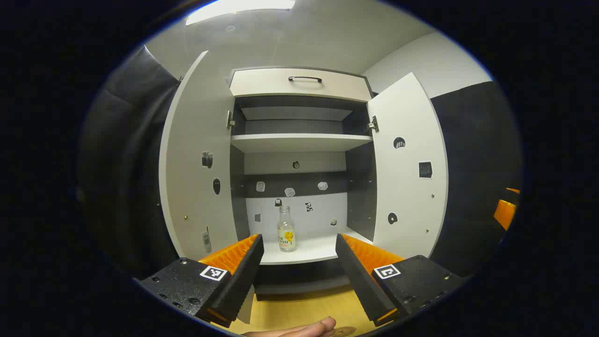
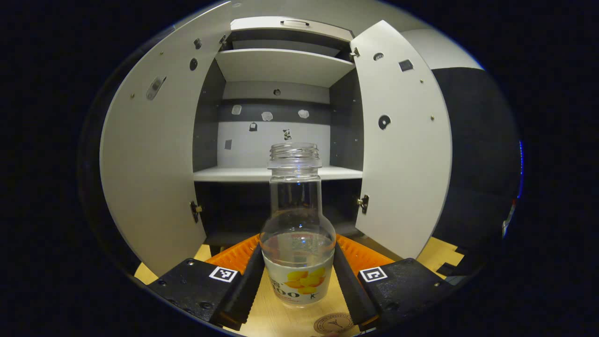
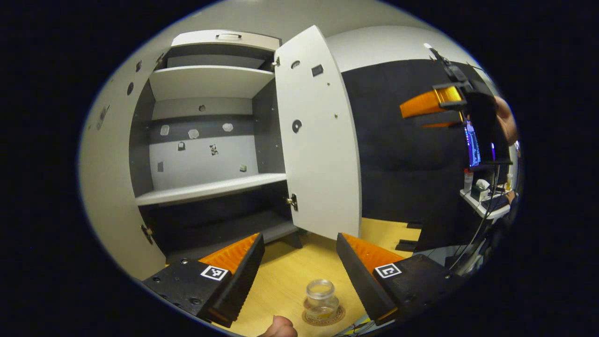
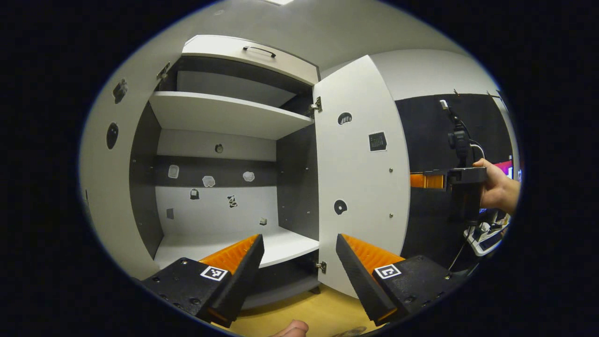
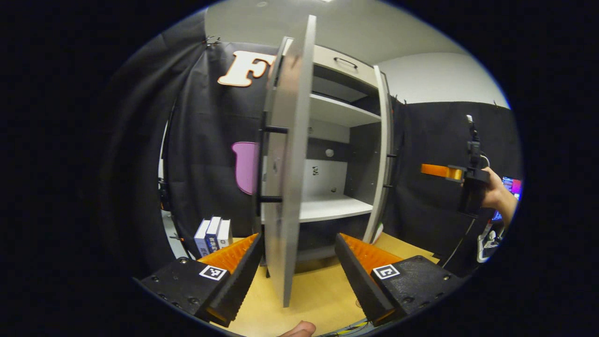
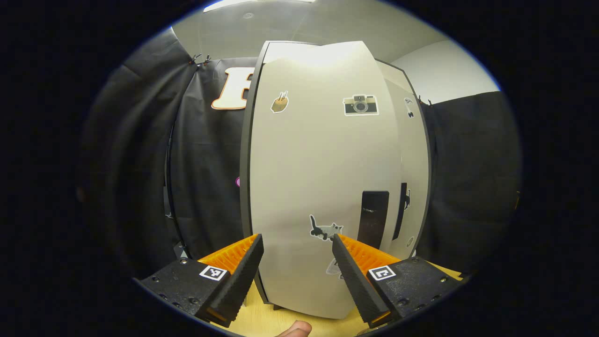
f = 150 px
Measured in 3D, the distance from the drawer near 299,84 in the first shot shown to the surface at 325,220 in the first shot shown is 26.2 inches.
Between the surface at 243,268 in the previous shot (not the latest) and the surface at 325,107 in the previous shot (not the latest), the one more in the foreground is the surface at 243,268 in the previous shot (not the latest).
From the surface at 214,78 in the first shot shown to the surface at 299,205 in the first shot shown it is 24.5 inches.
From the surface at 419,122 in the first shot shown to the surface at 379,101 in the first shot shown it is 7.6 inches.
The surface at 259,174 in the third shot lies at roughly 24.7 inches from the camera.
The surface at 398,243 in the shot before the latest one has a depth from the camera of 27.5 inches.
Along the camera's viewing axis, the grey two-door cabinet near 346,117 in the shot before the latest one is 23.1 inches out.
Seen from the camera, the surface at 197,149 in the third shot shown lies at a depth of 19.8 inches.
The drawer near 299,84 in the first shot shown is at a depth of 16.9 inches.
